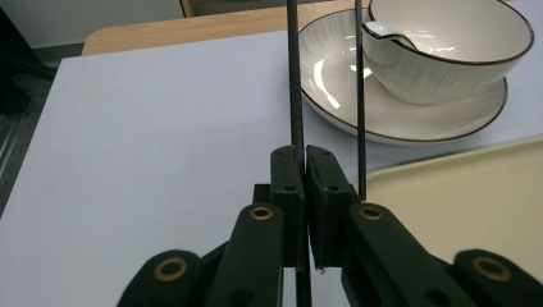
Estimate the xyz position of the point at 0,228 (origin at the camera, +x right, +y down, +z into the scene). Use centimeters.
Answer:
(-18.3, 5.0, 18.7)

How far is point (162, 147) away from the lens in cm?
22.6

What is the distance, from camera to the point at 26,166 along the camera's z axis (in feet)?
0.708

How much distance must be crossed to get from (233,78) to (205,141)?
0.081 meters

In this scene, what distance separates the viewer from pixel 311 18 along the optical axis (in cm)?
37.9

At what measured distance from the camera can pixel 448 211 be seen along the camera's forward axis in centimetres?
18.9

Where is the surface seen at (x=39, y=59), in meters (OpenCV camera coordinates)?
(-0.996, -0.404, 1.180)

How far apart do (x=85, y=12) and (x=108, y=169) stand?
1226 millimetres

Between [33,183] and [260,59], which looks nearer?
[33,183]

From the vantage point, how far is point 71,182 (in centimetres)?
20.8

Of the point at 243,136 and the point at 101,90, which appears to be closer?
the point at 243,136

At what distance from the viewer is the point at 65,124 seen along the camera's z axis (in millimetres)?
242

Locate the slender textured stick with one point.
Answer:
(295, 83)

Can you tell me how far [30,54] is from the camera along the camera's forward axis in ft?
3.657

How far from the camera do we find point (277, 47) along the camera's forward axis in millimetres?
304

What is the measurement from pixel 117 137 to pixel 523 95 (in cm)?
36.9

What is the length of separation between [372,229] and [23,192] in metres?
0.249

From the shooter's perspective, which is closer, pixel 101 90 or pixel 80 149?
pixel 80 149
